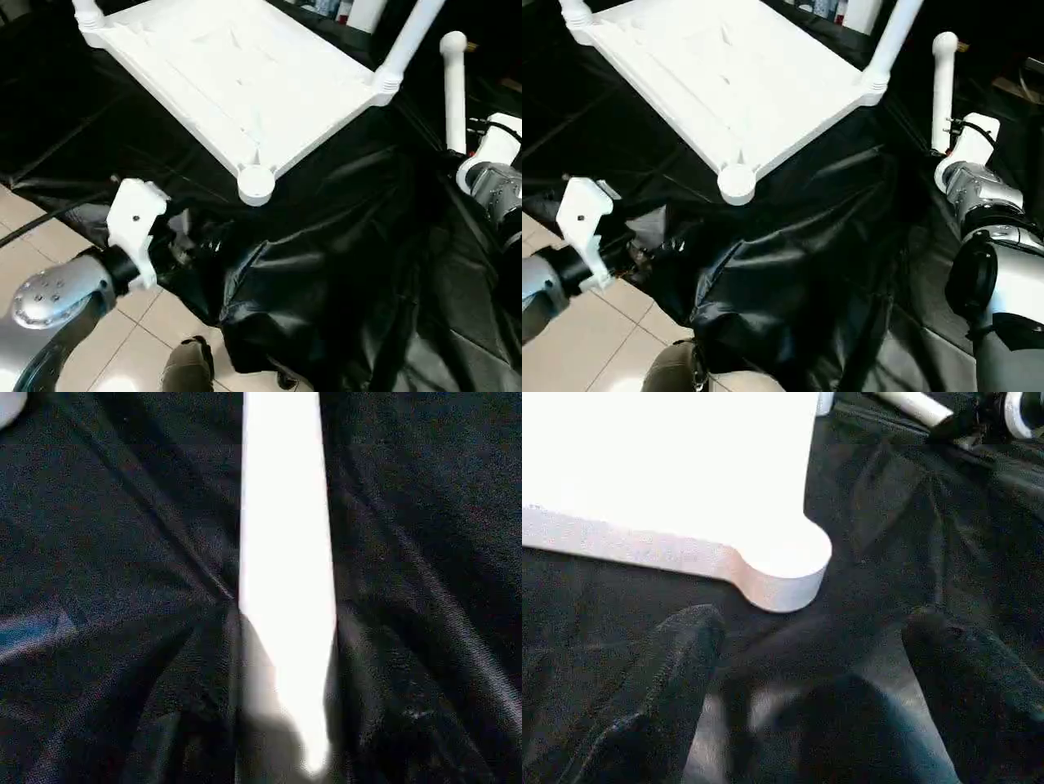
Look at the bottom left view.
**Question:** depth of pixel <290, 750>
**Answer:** 8.4 centimetres.

